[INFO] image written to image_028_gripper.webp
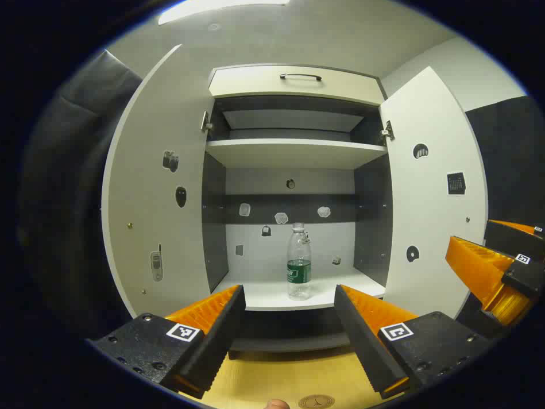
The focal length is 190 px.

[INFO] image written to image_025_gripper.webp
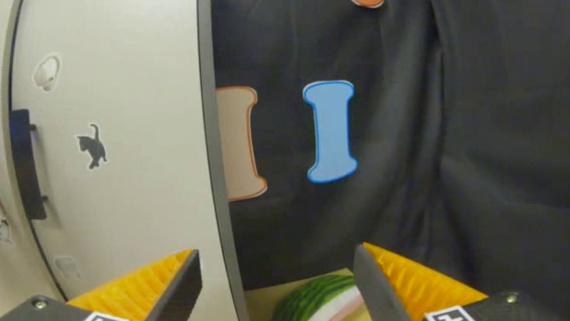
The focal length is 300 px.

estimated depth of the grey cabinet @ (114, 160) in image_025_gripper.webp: 29.1 cm
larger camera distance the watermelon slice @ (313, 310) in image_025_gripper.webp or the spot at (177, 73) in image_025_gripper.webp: The watermelon slice @ (313, 310) in image_025_gripper.webp
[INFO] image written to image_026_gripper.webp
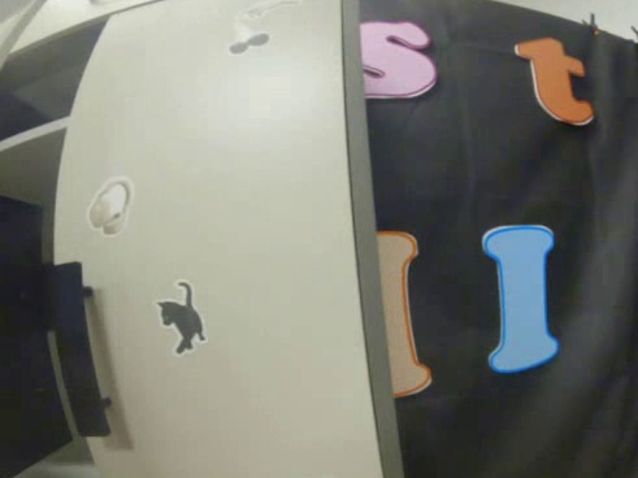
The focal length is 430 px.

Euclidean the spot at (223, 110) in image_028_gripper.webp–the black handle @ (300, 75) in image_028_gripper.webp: 25.2 cm
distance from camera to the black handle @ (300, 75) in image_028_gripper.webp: 38.0 cm
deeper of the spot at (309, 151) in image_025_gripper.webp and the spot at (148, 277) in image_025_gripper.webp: The spot at (309, 151) in image_025_gripper.webp
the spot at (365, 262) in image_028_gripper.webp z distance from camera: 52.6 cm
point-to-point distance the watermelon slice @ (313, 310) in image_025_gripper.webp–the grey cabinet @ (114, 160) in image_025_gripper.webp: 53.5 cm
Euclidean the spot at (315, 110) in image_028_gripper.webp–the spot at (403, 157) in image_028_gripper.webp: 31.0 cm
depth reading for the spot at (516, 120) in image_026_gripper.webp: 64.0 cm
